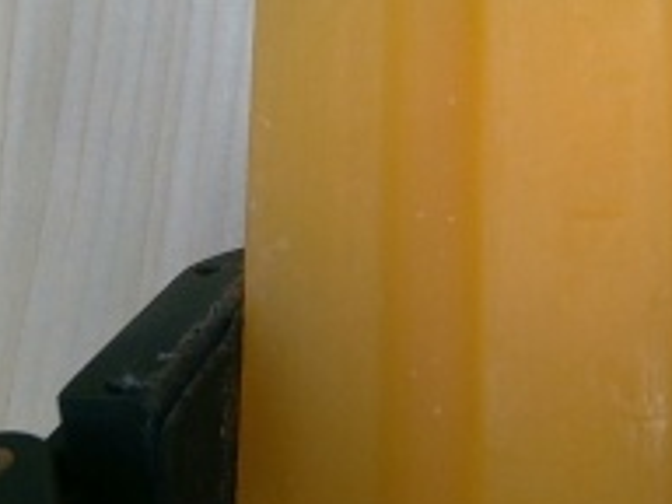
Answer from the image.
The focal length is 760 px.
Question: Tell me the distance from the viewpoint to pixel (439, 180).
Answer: Depth: 7.4 cm.

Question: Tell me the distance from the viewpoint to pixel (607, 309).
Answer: Depth: 6.8 cm.

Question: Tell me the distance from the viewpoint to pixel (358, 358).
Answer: Depth: 7.4 cm.

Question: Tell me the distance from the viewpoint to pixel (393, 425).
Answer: Depth: 7.3 cm.

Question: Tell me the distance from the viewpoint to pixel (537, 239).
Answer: Depth: 7.0 cm.

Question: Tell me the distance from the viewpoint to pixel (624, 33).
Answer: Depth: 7.0 cm.

